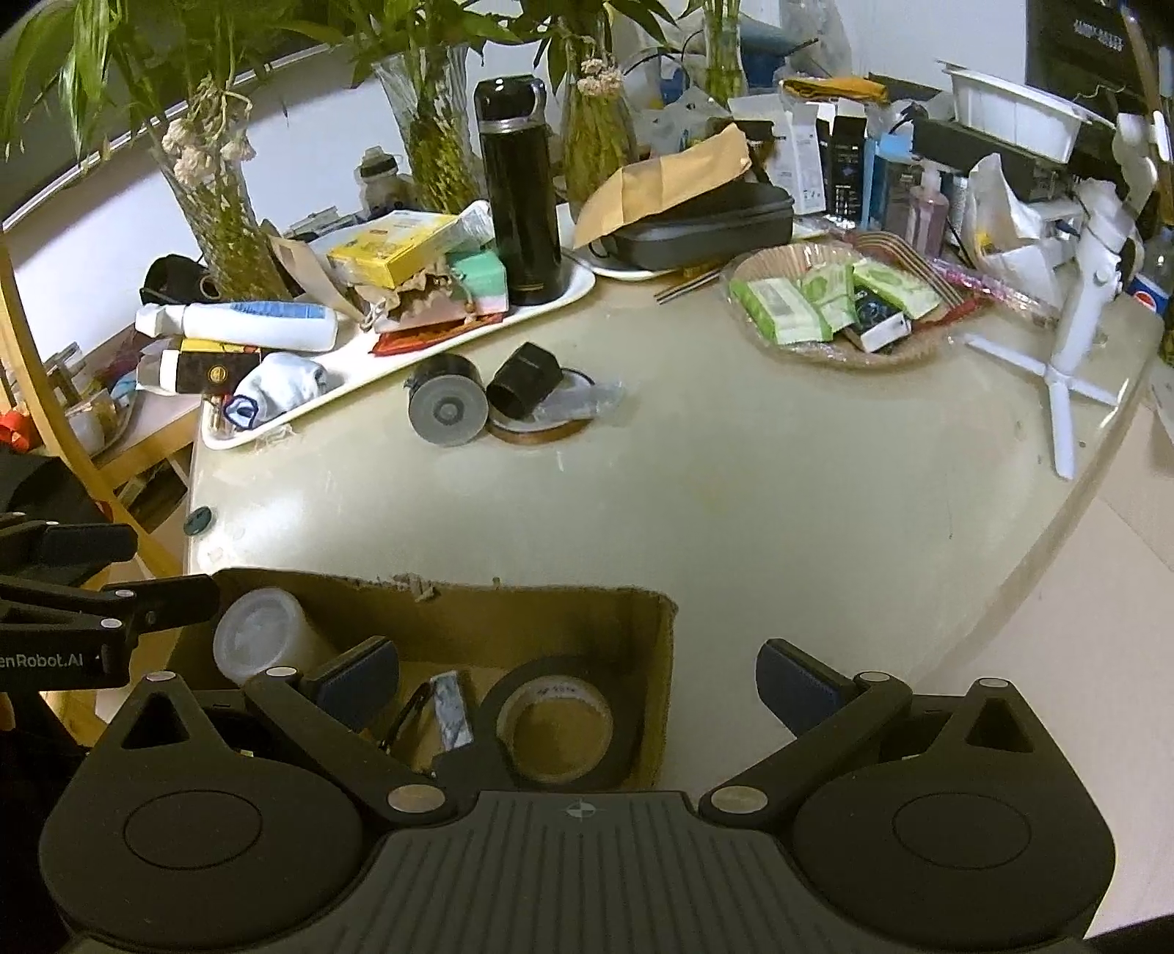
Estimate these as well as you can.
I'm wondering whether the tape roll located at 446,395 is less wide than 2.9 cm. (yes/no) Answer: No
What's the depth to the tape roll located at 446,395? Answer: The depth is 37.4 cm.
